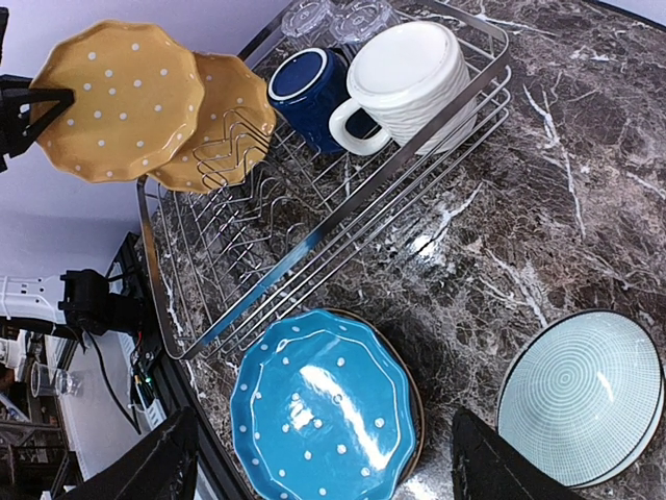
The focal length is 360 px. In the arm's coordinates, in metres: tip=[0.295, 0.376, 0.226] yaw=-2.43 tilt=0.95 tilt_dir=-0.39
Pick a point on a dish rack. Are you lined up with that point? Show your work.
Dish rack: at (239, 255)
Where the gripper would land if lowered vertically: (464, 391)
Offset right in the image ≈ -0.264 m
Offset up in the image ≈ 0.172 m
Image right, in the arm's axes = (cos(yaw), sin(yaw)) = (cos(-2.43), sin(-2.43)) = (-0.757, -0.653)
Image up, in the arm's axes = (-sin(yaw), cos(yaw)) = (0.653, -0.757)
Move = offset right × image right + offset up × image up = -0.264 × (-0.757, -0.653) + 0.172 × (0.653, -0.757) = (0.312, 0.042) m
Goal = tip + move = (0.295, 0.376) + (0.312, 0.042) = (0.607, 0.418) m
Distance to move = √(0.312² + 0.042²) = 0.315 m
Lined up (within 0.02 m)? 0.315 ≥ 0.02, so no
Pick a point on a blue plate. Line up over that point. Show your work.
Blue plate: at (323, 424)
Where the gripper would land if lowered vertically: (464, 391)
Offset right in the image ≈ -0.120 m
Offset up in the image ≈ -0.024 m
Image right, in the arm's axes = (cos(yaw), sin(yaw)) = (cos(-2.43), sin(-2.43)) = (-0.757, -0.653)
Image up, in the arm's axes = (-sin(yaw), cos(yaw)) = (0.653, -0.757)
Move = offset right × image right + offset up × image up = -0.120 × (-0.757, -0.653) + (-0.024) × (0.653, -0.757) = (0.075, 0.097) m
Goal = tip + move = (0.295, 0.376) + (0.075, 0.097) = (0.370, 0.473) m
Distance to move = √(0.075² + 0.097²) = 0.123 m
Lined up already (within 0.02 m)? 0.123 ≥ 0.02, so no
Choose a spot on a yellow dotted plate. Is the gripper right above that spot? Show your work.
Yellow dotted plate: at (135, 82)
Where the gripper would land if lowered vertically: (464, 391)
Offset right in the image ≈ -0.234 m
Offset up in the image ≈ 0.295 m
Image right, in the arm's axes = (cos(yaw), sin(yaw)) = (cos(-2.43), sin(-2.43)) = (-0.757, -0.653)
Image up, in the arm's axes = (-sin(yaw), cos(yaw)) = (0.653, -0.757)
Move = offset right × image right + offset up × image up = -0.234 × (-0.757, -0.653) + 0.295 × (0.653, -0.757) = (0.370, -0.071) m
Goal = tip + move = (0.295, 0.376) + (0.370, -0.071) = (0.665, 0.305) m
Distance to move = √(0.370² + (-0.071)²) = 0.377 m
Lined up (within 0.02 m)? 0.377 ≥ 0.02, so no
